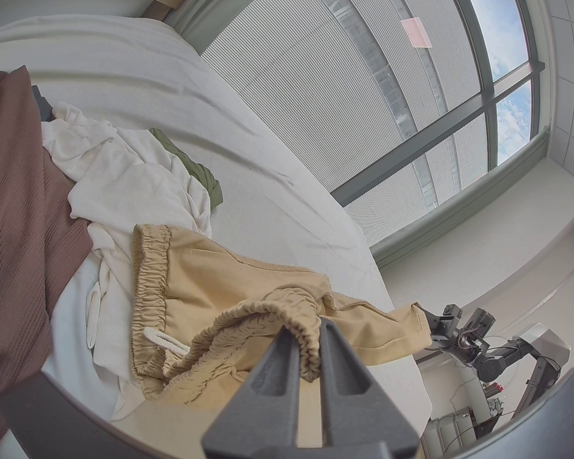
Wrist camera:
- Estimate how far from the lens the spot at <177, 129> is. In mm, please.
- About 338 millimeters from the camera.
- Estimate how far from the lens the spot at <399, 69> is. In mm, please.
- About 871 millimeters from the camera.
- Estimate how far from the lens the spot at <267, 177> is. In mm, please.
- About 586 millimeters from the camera.
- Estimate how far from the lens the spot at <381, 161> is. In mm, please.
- About 1350 millimeters from the camera.
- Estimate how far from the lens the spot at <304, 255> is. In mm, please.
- About 515 millimeters from the camera.
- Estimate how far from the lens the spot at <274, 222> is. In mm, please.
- About 482 millimeters from the camera.
